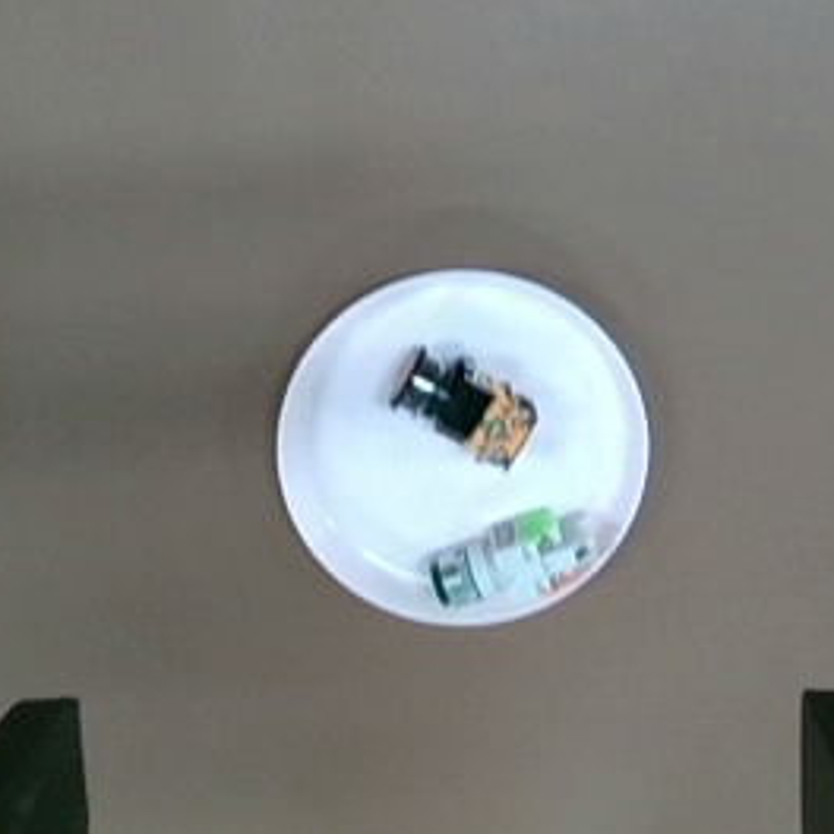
Prompt: I need the actual distance from the switch at 462,402 to the plate at 352,462, not the on-screen one. In inches, please. Roughly is fine.
Response: 3 in

Prompt: Measure the width of the plate at 352,462 from the image. In inches, please. Roughly is fine.
Response: 7 in

